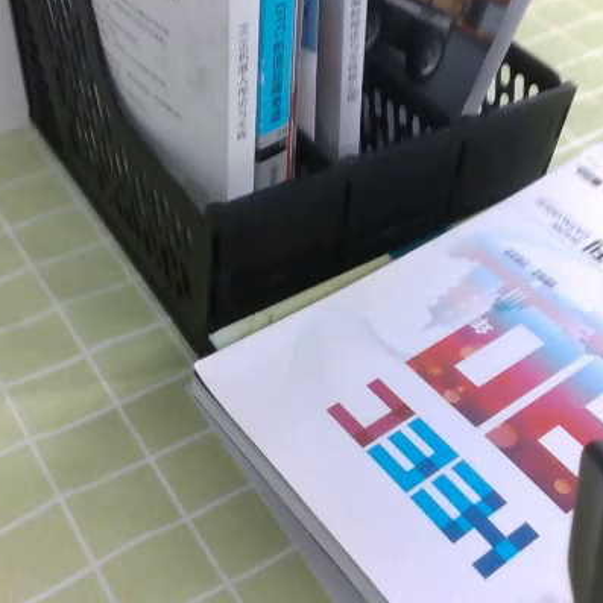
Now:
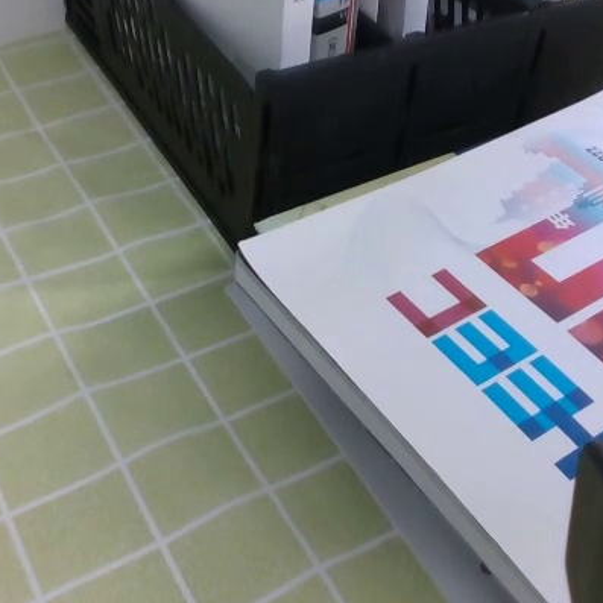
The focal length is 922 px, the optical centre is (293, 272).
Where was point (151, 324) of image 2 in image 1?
[118, 426]
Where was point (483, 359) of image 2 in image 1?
[411, 466]
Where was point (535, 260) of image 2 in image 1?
[458, 366]
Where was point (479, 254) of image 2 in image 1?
[408, 362]
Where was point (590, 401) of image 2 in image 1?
[503, 503]
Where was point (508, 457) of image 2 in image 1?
[432, 562]
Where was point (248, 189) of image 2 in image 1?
[202, 300]
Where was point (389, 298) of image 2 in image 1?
[329, 409]
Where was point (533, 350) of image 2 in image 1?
[455, 455]
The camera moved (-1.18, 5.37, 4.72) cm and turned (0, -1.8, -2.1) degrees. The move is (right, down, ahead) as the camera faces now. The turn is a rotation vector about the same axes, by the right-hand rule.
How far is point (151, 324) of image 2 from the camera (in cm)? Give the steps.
Match in image 1: (118, 426)
Lens distortion: small
With the camera's turn undone = (118, 426) rotated by (0, 1.8, 2.1) degrees = (142, 419)
Shift in y = 419 - 324 = 95 px
Pixels from centre = 419 - 272 = 147 px
Depth = (focal length × move down - pixels from centre × move ahead) / shift = (922 × 5.37 - 147 × 4.72) / 95 = (4951.14 - 693.84) / 95 = 4257.3 / 95 = 44.8 cm
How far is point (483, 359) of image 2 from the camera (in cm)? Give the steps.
Match in image 1: (411, 466)
Lens distortion: small
With the camera's turn undone = (411, 466) rotated by (0, 1.8, 2.1) degrees = (433, 472)
Shift in y = 472 - 359 = 113 px
Pixels from centre = 472 - 272 = 200 px
Depth = (focal length × move down - pixels from centre × move ahead) / shift = (922 × 5.37 - 200 × 4.72) / 113 = (4951.14 - 944) / 113 = 4007.14 / 113 = 35.5 cm
